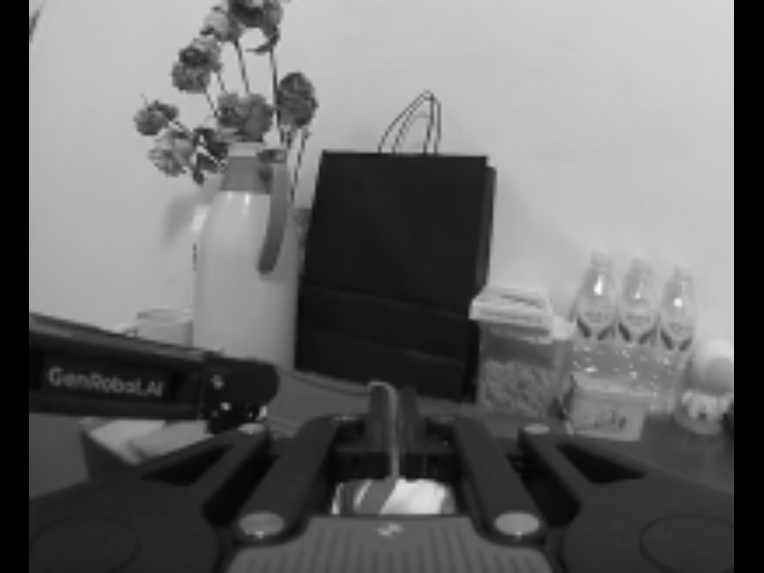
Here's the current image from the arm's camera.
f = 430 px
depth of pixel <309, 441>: 9cm
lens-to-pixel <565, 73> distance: 57cm
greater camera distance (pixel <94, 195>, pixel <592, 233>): pixel <94, 195>
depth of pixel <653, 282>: 56cm
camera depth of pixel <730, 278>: 51cm
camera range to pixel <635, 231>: 56cm
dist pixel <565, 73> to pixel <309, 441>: 68cm
